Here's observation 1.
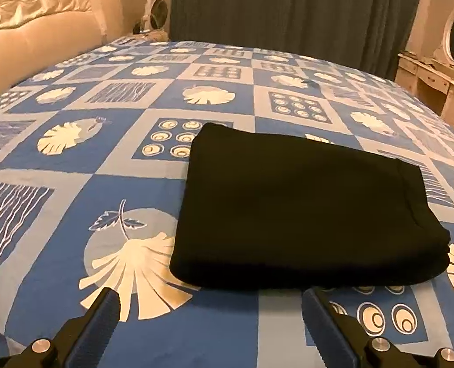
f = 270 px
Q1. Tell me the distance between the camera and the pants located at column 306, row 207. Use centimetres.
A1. ~24.3 cm

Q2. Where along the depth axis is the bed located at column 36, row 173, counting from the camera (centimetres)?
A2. ~32.6 cm

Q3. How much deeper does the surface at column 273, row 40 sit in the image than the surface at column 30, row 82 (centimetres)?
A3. ~181.2 cm

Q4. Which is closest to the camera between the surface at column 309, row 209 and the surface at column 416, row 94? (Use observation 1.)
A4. the surface at column 309, row 209

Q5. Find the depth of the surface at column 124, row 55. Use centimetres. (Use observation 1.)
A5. ~107.7 cm

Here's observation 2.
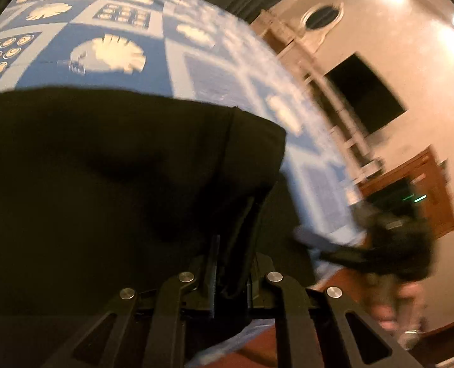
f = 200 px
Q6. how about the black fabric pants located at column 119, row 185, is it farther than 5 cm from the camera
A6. yes

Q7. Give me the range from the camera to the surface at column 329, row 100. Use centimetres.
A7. ~157.5 cm

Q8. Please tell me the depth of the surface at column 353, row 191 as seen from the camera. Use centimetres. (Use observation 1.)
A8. ~26.6 cm

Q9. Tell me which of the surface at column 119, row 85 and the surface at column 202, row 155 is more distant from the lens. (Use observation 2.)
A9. the surface at column 119, row 85

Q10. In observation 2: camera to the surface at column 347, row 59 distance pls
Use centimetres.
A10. ~139.5 cm

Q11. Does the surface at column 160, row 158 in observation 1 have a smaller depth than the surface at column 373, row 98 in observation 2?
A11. yes

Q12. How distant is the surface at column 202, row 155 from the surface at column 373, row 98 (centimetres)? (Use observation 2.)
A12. ~187.3 cm

